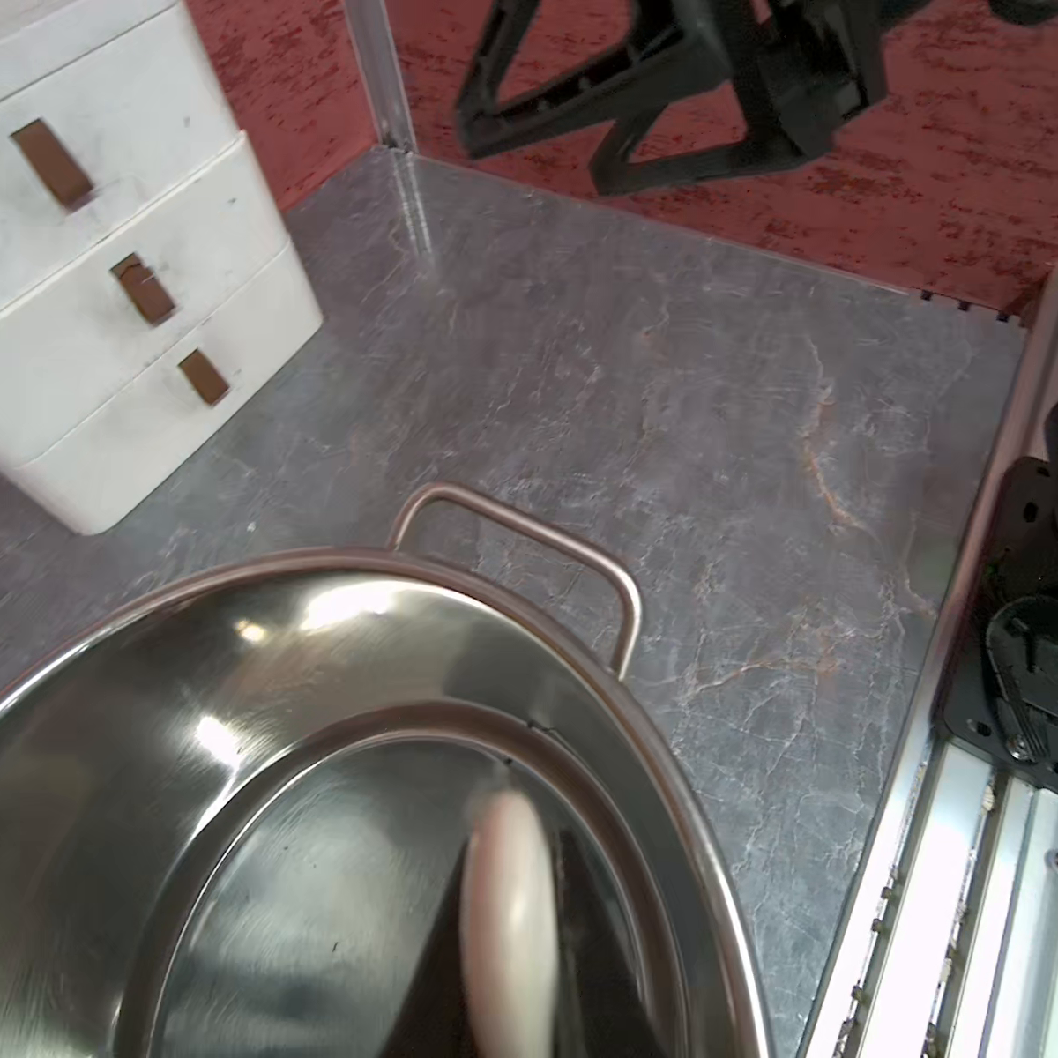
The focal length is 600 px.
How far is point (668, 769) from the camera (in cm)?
16.6
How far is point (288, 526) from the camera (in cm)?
43.9
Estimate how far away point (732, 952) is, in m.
0.143
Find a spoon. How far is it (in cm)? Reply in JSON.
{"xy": [506, 915], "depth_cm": 7.2}
